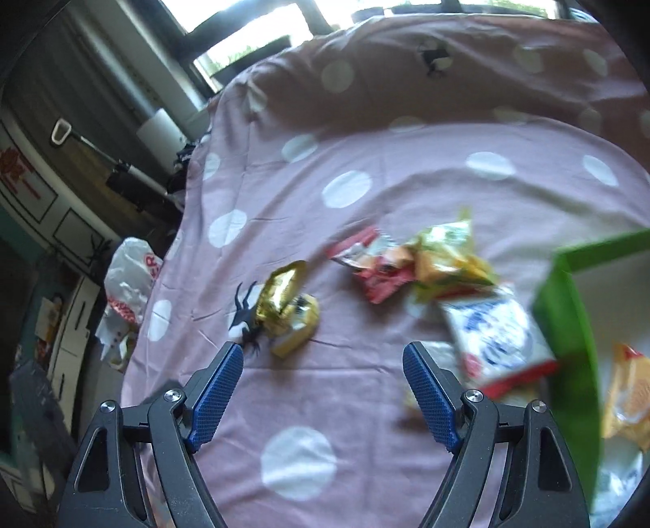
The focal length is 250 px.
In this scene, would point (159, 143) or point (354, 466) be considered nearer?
point (354, 466)

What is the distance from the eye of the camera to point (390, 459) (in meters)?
0.148

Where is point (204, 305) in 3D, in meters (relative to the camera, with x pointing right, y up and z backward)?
(-0.159, -0.037, -0.306)

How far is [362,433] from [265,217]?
0.305m

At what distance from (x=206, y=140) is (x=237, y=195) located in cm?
26.3

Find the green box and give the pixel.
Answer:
(568,324)

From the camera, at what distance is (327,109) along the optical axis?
0.424m

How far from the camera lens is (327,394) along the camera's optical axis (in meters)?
0.199

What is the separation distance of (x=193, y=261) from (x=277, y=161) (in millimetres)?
237

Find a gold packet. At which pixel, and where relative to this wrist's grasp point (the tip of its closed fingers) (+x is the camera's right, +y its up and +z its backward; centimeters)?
(282,304), offset (-3.6, 1.4, -8.0)

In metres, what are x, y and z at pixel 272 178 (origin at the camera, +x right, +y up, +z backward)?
(-0.088, 0.173, -0.409)

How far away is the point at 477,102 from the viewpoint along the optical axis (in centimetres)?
30.8

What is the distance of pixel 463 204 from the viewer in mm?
242

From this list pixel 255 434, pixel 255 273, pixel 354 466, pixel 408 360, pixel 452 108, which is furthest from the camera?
pixel 452 108

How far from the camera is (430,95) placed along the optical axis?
0.343 m

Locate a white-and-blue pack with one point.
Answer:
(494, 337)

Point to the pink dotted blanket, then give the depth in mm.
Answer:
(365, 406), 181 mm

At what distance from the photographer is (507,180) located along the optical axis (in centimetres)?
22.8

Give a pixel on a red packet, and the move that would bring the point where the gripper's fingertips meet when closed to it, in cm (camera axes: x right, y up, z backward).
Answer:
[368,267], offset (4.1, 4.6, -10.1)

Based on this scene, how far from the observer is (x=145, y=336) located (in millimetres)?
333

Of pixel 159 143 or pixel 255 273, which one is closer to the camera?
pixel 255 273

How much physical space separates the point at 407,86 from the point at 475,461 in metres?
0.525
